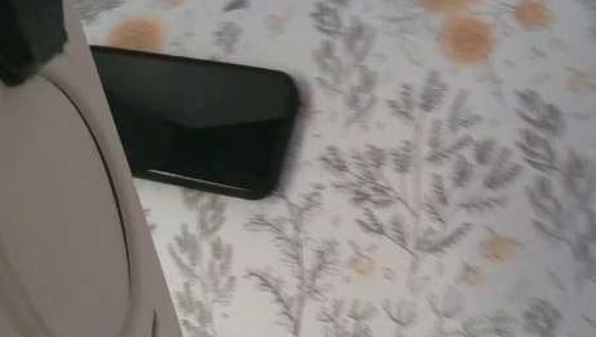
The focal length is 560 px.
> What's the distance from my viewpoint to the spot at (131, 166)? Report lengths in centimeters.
33 centimeters.
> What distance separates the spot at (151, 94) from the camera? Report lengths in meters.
0.34 meters.
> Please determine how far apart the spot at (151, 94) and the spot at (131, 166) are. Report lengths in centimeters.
5 centimeters.
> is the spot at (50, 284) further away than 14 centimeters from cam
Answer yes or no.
No.
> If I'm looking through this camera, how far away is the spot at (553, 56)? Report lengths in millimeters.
302 millimeters.
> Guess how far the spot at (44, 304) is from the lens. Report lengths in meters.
0.07 meters.
